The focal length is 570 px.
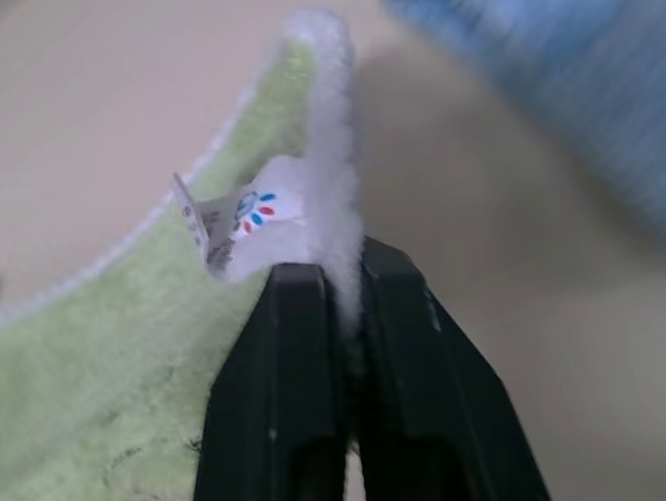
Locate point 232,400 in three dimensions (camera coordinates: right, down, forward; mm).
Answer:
(-11, 17, 64)

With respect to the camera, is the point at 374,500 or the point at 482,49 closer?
the point at 374,500

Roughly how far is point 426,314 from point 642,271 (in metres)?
0.090

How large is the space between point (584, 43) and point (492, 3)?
0.083ft

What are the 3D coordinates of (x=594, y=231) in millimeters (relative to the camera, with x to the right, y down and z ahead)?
(64, -5, 145)

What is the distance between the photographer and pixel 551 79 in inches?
5.19

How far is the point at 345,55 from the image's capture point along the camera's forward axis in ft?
0.438

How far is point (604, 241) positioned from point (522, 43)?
51mm

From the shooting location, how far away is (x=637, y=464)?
12.6cm

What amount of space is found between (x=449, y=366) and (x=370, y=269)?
17 millimetres

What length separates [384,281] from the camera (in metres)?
0.075

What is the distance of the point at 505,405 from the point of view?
0.216 ft

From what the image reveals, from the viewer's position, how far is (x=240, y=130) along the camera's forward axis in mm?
188

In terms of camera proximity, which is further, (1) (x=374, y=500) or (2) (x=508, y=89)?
(2) (x=508, y=89)

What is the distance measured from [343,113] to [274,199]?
0.026 metres

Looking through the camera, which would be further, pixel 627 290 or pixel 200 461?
pixel 627 290

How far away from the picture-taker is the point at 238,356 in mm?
69

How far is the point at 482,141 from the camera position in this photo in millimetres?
166

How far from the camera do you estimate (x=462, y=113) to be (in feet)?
0.563

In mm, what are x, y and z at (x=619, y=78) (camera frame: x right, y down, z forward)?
(60, -36, 123)

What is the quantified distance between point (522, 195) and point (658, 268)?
3.6cm
